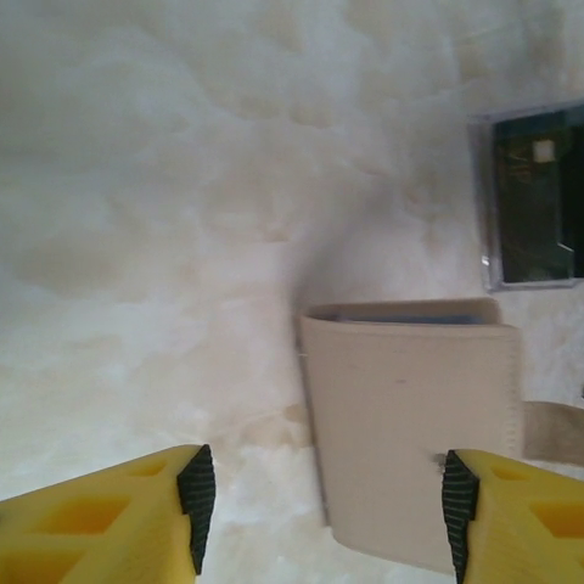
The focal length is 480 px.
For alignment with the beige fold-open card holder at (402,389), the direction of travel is right.
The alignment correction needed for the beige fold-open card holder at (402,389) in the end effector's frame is 2 cm right and 3 cm down.
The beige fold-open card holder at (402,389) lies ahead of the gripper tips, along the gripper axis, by 6 cm.
